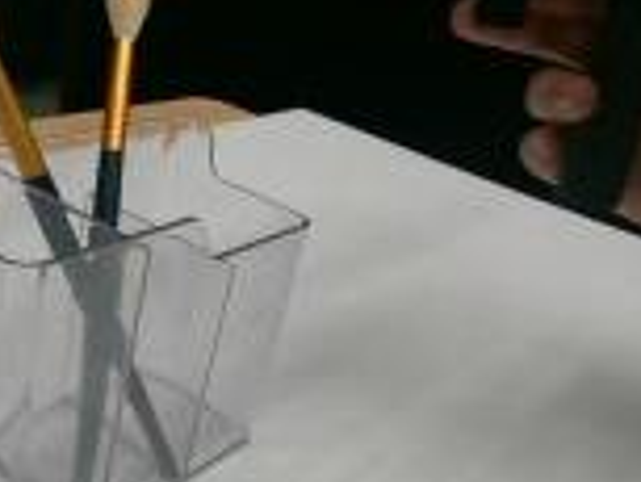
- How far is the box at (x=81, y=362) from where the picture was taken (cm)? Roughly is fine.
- Approximately 22 cm.
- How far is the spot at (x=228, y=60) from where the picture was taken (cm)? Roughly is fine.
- Approximately 142 cm.
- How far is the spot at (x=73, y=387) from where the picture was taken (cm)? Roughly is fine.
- Approximately 22 cm.
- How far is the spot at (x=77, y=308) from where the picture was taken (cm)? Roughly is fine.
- Approximately 21 cm.
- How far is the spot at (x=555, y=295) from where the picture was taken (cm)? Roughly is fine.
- Approximately 54 cm.
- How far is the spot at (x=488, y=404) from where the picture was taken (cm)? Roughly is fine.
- Approximately 40 cm.
